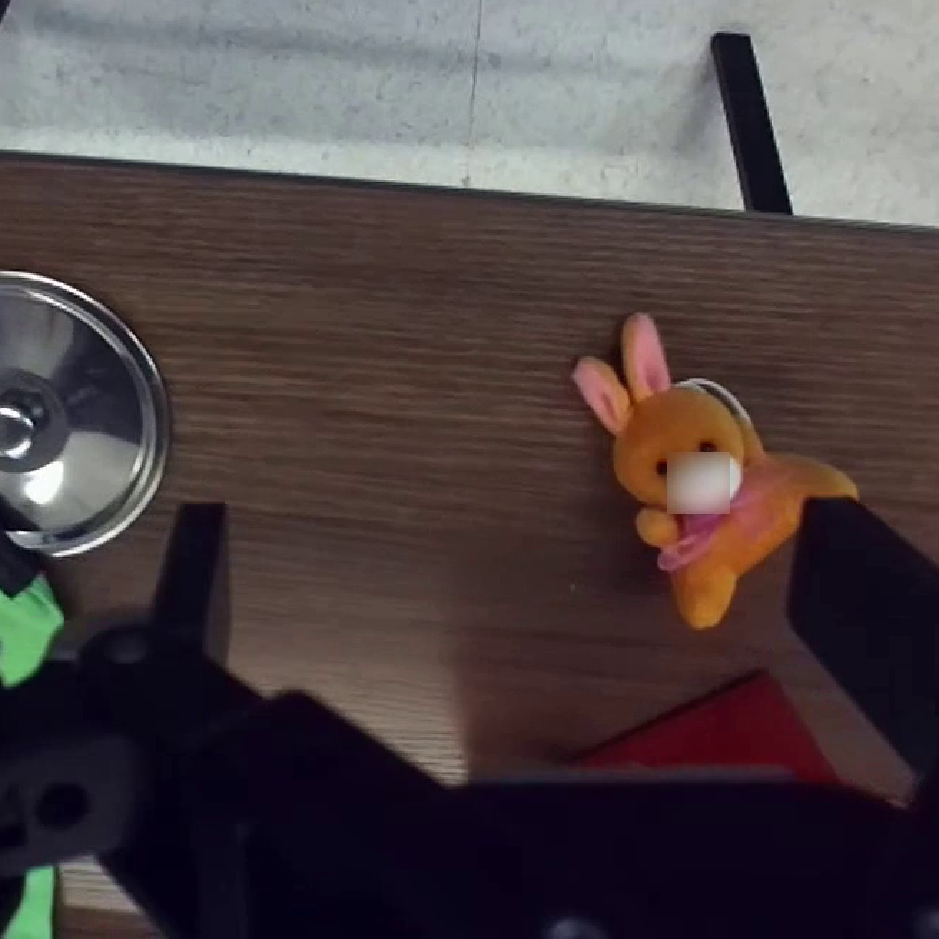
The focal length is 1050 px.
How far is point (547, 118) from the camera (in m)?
0.993
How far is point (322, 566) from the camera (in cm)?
35.6
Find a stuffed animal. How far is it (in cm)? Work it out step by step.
Position in the image: (673, 425)
Edges: (595, 359), (770, 553)
Size in the image = sqrt((770 - 595)^2 + (553 - 359)^2) = 261 px
Actual size ≈ 7.9 cm
Distance from the camera = focal length * actual size / size in the image = 1050 * 7.9 / 261 = 31.8 cm
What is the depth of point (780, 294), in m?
0.318
